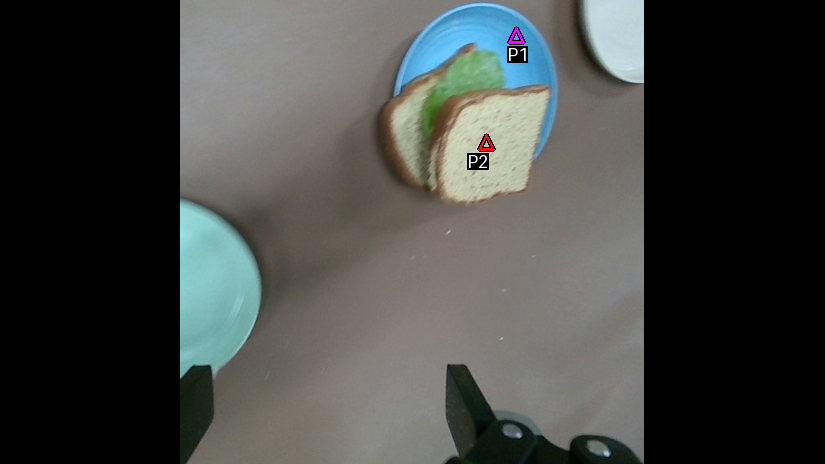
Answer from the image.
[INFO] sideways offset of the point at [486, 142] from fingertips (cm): 13.5 to the right
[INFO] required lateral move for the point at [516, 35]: right
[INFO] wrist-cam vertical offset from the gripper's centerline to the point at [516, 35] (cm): 24.5 up
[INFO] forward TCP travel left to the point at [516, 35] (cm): 29.2
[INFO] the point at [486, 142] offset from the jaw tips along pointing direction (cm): 22.7
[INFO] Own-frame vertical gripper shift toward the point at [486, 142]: up
